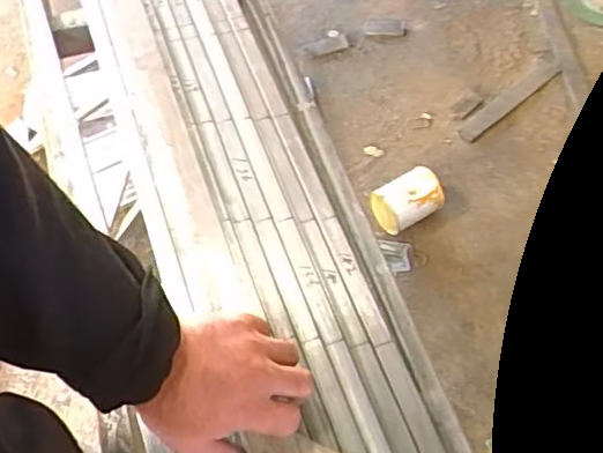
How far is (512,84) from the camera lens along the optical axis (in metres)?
1.65

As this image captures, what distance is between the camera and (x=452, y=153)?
1534 millimetres

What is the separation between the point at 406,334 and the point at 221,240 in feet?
0.66

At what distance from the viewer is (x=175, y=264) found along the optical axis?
634 millimetres

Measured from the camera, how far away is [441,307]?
1.35 metres

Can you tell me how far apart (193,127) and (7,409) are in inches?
17.01

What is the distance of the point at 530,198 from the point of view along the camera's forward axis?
151.0cm

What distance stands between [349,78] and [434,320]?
635 millimetres

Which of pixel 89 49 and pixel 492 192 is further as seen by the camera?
pixel 492 192

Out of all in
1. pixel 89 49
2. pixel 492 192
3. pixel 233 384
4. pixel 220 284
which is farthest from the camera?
pixel 492 192

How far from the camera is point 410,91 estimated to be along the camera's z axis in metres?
1.60

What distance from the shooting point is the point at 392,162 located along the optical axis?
1.52 meters

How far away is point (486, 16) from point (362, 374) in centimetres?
138.8

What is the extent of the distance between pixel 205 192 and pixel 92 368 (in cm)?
27.5

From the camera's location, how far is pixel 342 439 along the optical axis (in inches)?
21.77

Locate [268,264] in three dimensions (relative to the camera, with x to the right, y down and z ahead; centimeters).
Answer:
(-3.2, 3.6, 62.4)

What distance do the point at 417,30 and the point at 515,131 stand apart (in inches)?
14.31

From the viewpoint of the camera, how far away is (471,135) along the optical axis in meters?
1.56

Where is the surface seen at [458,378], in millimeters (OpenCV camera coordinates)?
(317, 308, 1305)

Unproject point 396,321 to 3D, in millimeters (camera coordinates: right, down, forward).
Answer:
(91, 91, 617)

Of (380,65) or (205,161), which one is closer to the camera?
(205,161)

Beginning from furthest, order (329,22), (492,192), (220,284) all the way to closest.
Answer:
(329,22)
(492,192)
(220,284)

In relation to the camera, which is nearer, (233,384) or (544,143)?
(233,384)
